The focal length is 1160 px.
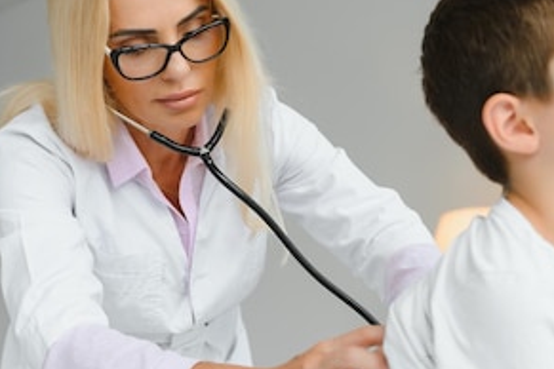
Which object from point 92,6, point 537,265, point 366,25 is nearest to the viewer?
point 537,265

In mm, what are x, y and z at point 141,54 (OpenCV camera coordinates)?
(-163, -157, 1417)

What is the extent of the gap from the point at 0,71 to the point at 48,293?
4.21 metres

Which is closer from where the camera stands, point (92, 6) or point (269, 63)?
point (92, 6)

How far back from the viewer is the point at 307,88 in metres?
4.00

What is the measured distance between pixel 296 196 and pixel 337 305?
2192 mm

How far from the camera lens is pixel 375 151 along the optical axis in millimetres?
3740

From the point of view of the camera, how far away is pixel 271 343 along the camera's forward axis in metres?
4.00

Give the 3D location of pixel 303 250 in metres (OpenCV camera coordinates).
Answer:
(0.09, 0.22, 3.89)

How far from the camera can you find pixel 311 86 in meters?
3.98

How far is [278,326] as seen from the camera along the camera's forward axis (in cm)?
398

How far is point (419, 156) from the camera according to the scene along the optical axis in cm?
360

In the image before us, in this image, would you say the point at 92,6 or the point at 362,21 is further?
the point at 362,21

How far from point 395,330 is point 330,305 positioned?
9.37ft

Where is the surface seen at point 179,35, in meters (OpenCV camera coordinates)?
(-0.12, -0.18, 1.43)

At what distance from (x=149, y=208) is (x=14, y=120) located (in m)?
0.20

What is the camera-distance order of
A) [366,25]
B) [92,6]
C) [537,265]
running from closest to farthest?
[537,265], [92,6], [366,25]

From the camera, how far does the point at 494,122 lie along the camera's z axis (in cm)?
101

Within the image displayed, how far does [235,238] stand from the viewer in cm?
154

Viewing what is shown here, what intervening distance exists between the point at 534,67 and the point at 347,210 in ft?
1.96

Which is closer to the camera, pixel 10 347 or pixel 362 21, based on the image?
pixel 10 347

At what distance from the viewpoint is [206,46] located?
1464mm

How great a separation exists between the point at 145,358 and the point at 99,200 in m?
0.40
